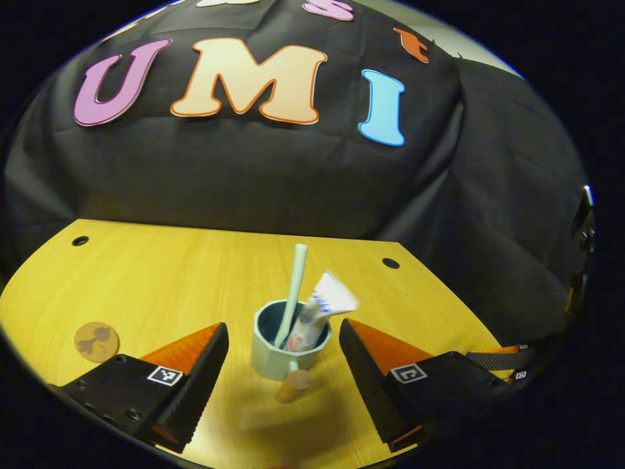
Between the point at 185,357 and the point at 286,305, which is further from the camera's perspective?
the point at 286,305

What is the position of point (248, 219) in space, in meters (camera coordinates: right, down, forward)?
(-0.167, -0.044, 0.526)

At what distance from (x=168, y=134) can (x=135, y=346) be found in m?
0.48

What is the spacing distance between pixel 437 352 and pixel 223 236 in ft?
1.77

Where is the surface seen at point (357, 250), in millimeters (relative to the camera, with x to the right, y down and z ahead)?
(123, 48, 551)

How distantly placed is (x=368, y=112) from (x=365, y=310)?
0.55 metres

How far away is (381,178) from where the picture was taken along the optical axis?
587mm

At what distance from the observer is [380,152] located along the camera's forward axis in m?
0.54

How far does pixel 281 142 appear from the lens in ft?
1.47

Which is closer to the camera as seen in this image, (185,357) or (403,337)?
(185,357)

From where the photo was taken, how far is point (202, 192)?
17.58 inches

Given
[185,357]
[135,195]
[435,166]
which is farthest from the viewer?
[435,166]

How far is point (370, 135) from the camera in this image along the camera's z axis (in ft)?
1.66

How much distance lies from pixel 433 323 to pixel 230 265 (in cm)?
42.5

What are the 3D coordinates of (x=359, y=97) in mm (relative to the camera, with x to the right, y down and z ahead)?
(143, -419, 441)

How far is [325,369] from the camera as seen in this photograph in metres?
0.21

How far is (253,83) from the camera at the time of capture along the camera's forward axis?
1.130 feet

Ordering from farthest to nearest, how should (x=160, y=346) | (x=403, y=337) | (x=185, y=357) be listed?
(x=403, y=337), (x=160, y=346), (x=185, y=357)

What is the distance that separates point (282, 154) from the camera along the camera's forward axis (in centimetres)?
46.5

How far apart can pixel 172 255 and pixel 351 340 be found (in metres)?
0.38

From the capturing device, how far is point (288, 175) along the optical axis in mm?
496

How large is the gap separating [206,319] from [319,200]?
42.9cm

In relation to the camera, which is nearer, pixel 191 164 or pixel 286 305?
pixel 286 305
